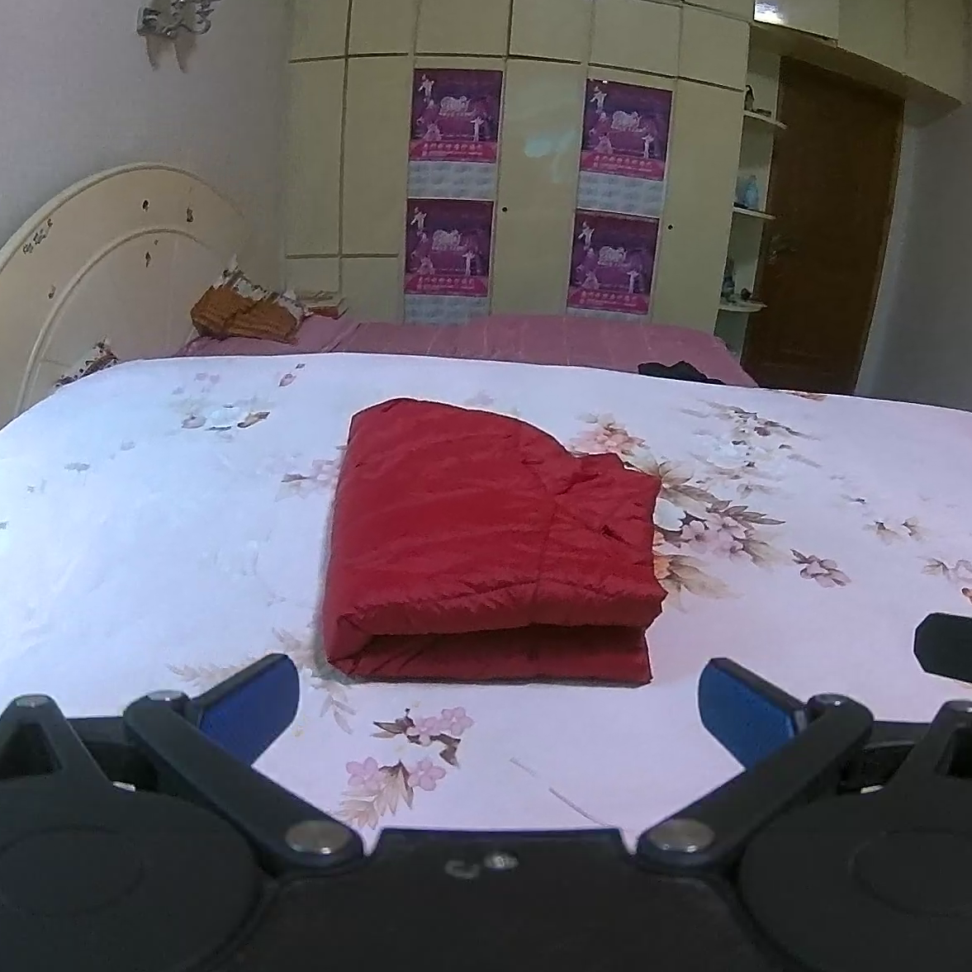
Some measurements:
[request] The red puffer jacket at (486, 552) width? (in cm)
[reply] The red puffer jacket at (486, 552): about 22.1 centimetres.
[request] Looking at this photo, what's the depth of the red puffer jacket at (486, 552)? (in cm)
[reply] It's 38.5 centimetres away.
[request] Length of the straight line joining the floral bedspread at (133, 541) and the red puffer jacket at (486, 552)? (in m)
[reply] Straight line: 0.320 metres.
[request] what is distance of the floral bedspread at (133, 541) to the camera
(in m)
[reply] Depth: 0.472 metres.
